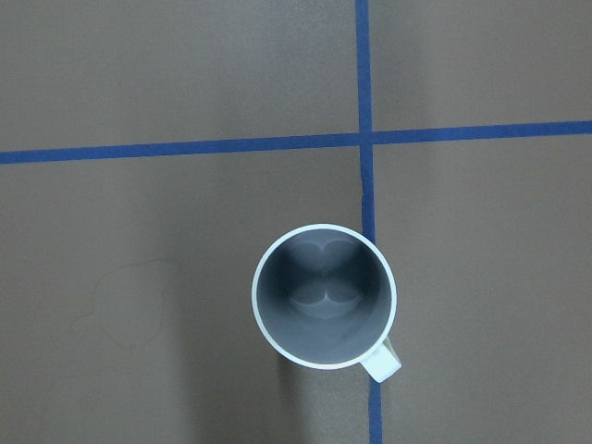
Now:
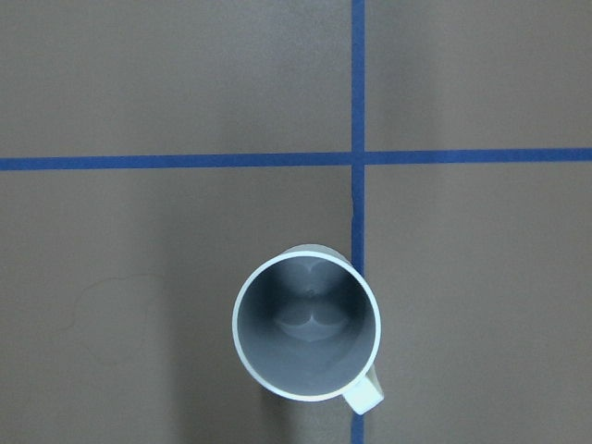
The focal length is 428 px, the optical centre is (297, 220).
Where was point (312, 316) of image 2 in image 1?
[326, 295]
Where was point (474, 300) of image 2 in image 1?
[483, 273]
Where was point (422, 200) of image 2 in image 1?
[430, 177]
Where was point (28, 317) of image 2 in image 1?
[48, 306]
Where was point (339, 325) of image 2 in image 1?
[353, 302]
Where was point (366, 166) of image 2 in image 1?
[374, 146]
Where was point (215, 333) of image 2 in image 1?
[232, 315]
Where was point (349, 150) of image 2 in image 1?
[356, 131]
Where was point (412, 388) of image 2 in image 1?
[426, 362]
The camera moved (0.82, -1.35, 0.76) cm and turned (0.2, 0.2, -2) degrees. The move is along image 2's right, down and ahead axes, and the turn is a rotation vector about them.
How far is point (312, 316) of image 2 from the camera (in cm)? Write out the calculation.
Match in image 1: (326, 295)
Lens distortion: small
Corrected for the turn = (326, 295) rotated by (-0.2, -0.2, 2) degrees = (322, 297)
Shift in y = 297 - 316 = -19 px
Pixels from centre = 297 - 220 = 77 px
Depth = (focal length × move down - pixels from centre × move ahead) / shift = (428 × (-1.35) - 77 × 0.76) / (-19) = (-577.8 - 58.52) / (-19) = -636.32 / (-19) = 33.5 cm
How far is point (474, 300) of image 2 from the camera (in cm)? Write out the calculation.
Match in image 1: (483, 273)
Lens distortion: small
Corrected for the turn = (483, 273) rotated by (-0.2, -0.2, 2) degrees = (479, 281)
Shift in y = 281 - 300 = -19 px
Pixels from centre = 281 - 220 = 61 px
Depth = (focal length × move down - pixels from centre × move ahead) / shift = (428 × (-1.35) - 61 × 0.76) / (-19) = (-577.8 - 46.36) / (-19) = -624.16 / (-19) = 32.9 cm
